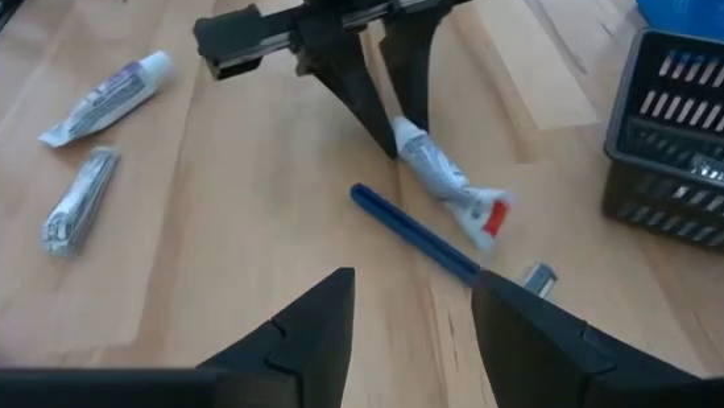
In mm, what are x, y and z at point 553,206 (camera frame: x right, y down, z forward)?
(104, 1, 229)

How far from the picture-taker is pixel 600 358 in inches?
2.41

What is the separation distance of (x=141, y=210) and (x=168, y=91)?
11.4cm

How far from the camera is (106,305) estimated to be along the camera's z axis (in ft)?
0.716

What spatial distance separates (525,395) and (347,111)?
9.47 inches

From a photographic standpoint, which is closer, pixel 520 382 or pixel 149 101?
pixel 520 382

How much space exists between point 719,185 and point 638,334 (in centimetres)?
7.1

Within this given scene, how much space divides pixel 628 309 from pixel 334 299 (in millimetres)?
168

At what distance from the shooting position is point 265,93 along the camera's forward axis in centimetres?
31.4

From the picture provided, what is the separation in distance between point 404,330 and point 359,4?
16.7cm

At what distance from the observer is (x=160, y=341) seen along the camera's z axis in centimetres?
20.3

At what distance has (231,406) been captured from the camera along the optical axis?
0.037 m

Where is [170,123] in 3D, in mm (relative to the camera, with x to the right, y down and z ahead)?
(-132, -55, 303)

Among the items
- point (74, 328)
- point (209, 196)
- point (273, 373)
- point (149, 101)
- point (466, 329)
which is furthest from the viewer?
point (149, 101)

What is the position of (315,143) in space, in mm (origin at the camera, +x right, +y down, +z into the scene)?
(-29, -39, 277)

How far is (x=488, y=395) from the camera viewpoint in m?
0.174

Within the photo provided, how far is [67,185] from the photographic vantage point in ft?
0.898

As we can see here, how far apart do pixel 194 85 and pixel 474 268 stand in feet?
0.814

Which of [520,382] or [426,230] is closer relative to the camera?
[520,382]

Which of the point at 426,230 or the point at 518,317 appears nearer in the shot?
the point at 518,317

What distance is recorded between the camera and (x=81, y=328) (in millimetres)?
212

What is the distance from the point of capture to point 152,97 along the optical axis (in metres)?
0.323

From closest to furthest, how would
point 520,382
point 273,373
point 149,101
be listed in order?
1. point 273,373
2. point 520,382
3. point 149,101
